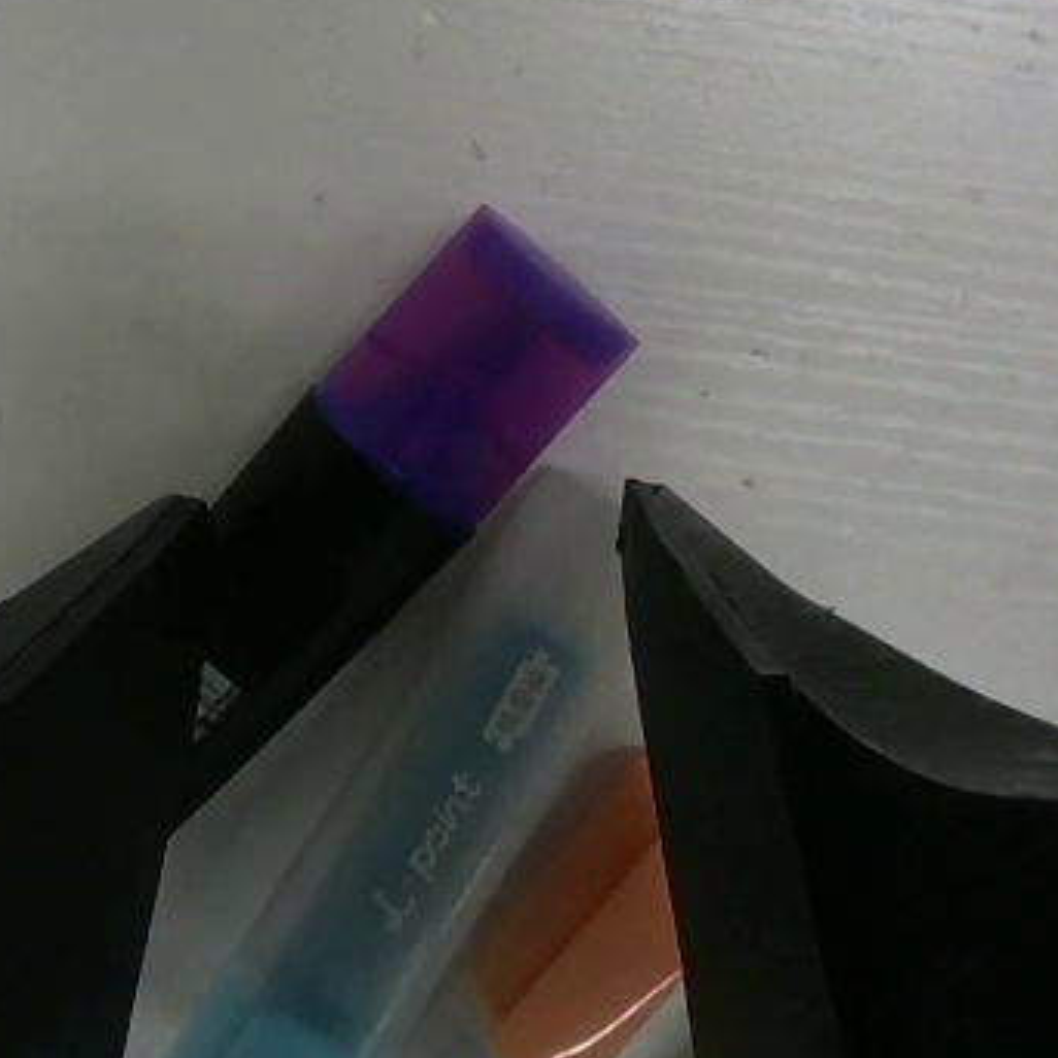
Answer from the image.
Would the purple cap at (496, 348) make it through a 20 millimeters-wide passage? no
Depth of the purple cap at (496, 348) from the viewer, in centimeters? 14.6 centimeters, roughly.
